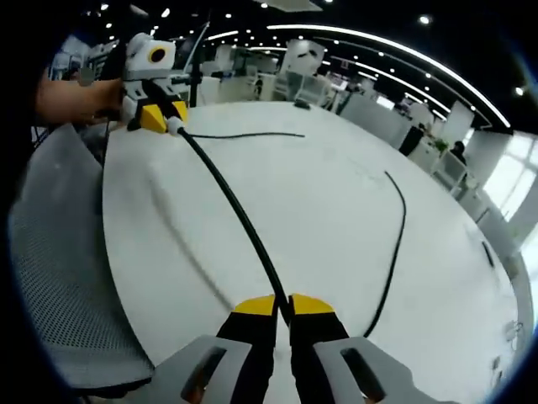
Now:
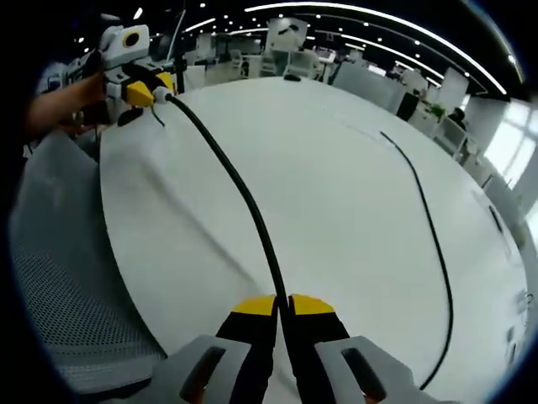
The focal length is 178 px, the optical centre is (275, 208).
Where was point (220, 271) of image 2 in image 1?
[208, 293]
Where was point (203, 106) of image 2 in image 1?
[212, 125]
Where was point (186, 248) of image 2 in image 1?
[179, 268]
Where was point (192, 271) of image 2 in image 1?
[183, 289]
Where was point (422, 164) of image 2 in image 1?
[418, 203]
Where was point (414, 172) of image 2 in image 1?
[408, 212]
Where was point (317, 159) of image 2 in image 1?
[313, 195]
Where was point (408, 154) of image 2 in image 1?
[405, 192]
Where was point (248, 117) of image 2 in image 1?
[253, 143]
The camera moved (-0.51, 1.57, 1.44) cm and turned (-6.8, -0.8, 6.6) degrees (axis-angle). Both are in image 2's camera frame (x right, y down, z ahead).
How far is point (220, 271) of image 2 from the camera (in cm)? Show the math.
Same point in image 1: (208, 293)
Lens distortion: too large to triangulate
Depth by eye ≈ 15.5 cm
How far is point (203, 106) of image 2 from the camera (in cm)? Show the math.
Same point in image 1: (212, 125)
Lens distortion: too large to triangulate
Depth by eye ≈ 42.9 cm
